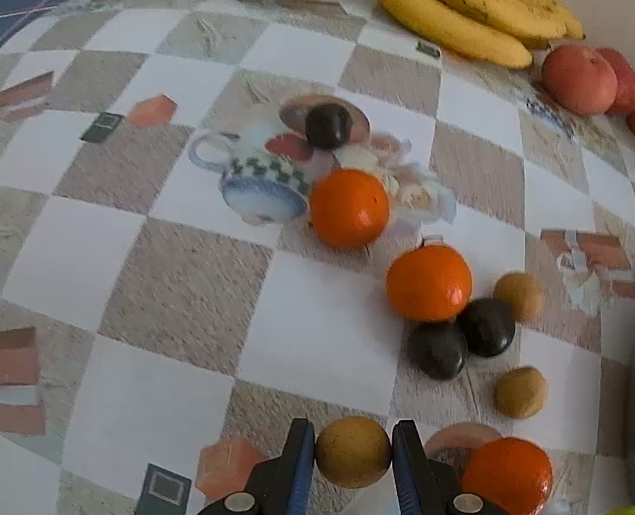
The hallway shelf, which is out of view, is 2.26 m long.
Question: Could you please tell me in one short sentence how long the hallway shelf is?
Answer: The hallway shelf is 2.26 m long.

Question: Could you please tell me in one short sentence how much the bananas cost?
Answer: I'm sorry, but the photo can't tell me what the bananas cost.

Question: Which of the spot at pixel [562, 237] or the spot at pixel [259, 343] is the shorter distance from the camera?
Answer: The spot at pixel [259, 343].

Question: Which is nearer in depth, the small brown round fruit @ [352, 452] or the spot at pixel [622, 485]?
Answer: The small brown round fruit @ [352, 452].

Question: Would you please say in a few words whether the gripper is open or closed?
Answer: Closed around a round object.

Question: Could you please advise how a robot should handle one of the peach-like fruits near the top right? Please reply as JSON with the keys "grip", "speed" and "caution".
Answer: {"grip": "gentle, around the sides", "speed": "slow", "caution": "avoid squeezing, as it may bruise"}

